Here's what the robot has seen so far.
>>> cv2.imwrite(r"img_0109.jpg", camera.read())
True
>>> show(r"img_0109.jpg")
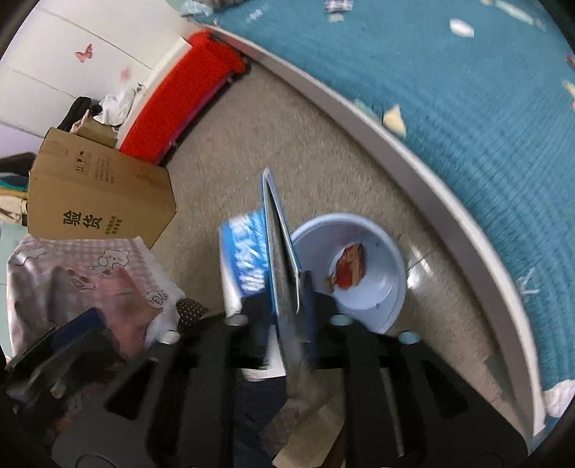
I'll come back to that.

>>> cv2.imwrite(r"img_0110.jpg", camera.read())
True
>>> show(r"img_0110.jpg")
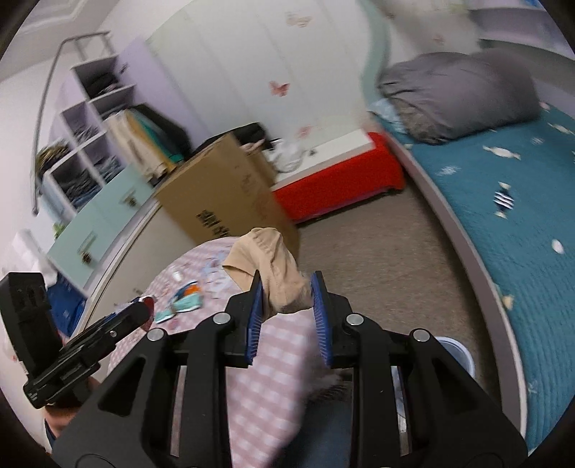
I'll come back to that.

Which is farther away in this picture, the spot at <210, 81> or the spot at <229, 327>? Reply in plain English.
It's the spot at <210, 81>.

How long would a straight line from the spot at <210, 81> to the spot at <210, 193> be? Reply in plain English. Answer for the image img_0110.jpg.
approx 89.9 centimeters

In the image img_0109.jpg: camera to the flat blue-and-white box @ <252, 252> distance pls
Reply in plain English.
The depth is 13.4 centimeters.

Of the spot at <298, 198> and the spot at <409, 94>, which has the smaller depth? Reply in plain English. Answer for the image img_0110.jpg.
It's the spot at <409, 94>.

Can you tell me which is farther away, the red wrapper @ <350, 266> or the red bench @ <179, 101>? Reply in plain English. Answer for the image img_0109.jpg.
The red bench is the farther one.

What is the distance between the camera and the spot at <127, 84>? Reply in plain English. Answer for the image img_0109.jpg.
Depth: 88.7 centimeters.

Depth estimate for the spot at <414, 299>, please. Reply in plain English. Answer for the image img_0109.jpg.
I'd say 51.2 centimeters.

